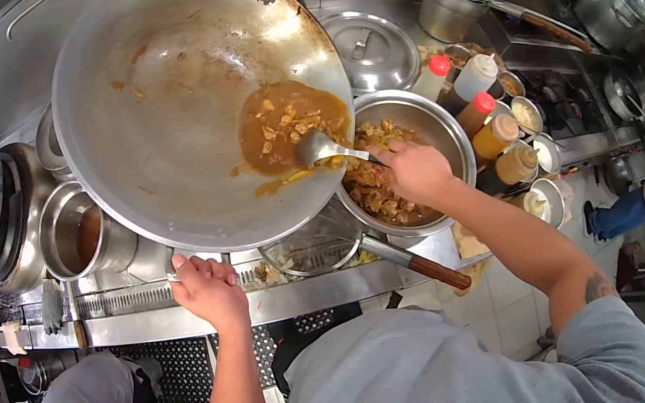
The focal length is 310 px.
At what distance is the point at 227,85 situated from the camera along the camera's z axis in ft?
2.000

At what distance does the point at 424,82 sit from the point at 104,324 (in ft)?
3.457

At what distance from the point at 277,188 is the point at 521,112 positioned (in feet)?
2.419

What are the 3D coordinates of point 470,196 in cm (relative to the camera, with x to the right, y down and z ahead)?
(21.7, -0.8, 41.4)

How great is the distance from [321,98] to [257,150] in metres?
0.169

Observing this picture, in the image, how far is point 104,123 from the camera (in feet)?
1.289

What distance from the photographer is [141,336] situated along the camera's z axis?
610 millimetres

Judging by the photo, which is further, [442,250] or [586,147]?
[586,147]

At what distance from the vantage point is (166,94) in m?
0.518

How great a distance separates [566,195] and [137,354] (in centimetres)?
191.8

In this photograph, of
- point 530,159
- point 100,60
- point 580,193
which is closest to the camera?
point 100,60

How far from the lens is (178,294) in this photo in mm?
341

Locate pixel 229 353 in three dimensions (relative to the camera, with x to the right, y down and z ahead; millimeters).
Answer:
(-118, 192, 344)

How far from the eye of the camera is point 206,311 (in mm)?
338

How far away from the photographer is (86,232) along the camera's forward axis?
25.71 inches

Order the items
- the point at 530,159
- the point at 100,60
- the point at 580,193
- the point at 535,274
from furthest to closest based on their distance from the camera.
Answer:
the point at 580,193, the point at 530,159, the point at 100,60, the point at 535,274

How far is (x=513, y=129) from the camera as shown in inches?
22.02

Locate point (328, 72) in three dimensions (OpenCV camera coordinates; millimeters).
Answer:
(13, -275, 616)

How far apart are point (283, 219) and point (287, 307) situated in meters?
0.254

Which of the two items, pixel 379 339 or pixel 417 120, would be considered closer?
pixel 379 339

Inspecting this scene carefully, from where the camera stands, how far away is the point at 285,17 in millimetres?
574

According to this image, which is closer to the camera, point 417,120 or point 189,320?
point 189,320

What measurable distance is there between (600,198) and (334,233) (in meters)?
1.958
